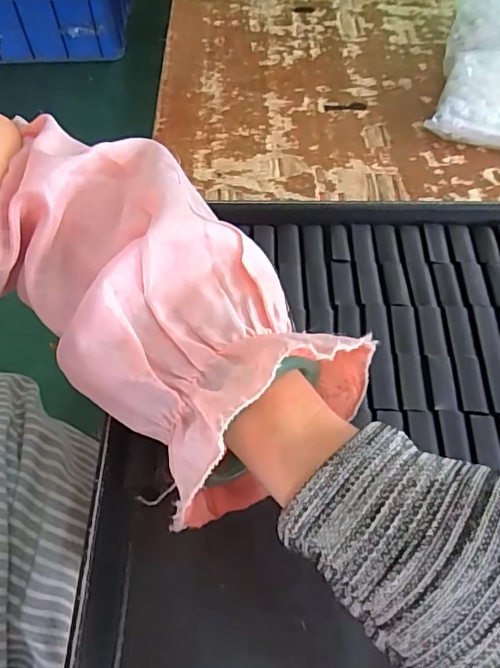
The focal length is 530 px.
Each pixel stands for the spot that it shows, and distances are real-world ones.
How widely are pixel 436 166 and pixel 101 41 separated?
5.829ft

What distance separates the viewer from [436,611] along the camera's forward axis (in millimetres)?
141

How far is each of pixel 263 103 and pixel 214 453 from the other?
1.122 feet

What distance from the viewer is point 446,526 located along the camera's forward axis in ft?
0.478

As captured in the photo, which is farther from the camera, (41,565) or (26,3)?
(26,3)

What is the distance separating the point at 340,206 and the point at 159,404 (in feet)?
0.624

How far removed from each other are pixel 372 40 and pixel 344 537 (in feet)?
1.529

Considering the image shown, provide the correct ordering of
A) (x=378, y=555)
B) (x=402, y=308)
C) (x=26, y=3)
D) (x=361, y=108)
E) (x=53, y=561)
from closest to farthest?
(x=378, y=555)
(x=402, y=308)
(x=53, y=561)
(x=361, y=108)
(x=26, y=3)

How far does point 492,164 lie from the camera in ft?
1.274

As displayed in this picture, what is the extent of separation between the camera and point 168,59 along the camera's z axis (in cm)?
44.8

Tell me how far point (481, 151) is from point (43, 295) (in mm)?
336

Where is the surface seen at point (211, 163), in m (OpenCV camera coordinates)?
(-0.029, -0.128, 0.384)

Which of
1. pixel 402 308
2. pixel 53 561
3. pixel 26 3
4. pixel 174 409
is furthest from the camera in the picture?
pixel 26 3

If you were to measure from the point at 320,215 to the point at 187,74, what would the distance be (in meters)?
0.206

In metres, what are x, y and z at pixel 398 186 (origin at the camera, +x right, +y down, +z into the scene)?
(0.107, -0.108, 0.380)

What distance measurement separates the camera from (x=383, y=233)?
332 mm

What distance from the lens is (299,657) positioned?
0.225 m

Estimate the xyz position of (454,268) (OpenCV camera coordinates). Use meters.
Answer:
(0.121, -0.040, 0.316)

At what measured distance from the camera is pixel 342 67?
0.451m

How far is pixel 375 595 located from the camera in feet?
0.487

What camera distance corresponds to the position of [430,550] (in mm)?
145

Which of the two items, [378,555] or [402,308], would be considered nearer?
[378,555]

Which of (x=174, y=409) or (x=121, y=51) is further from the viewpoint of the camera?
(x=121, y=51)
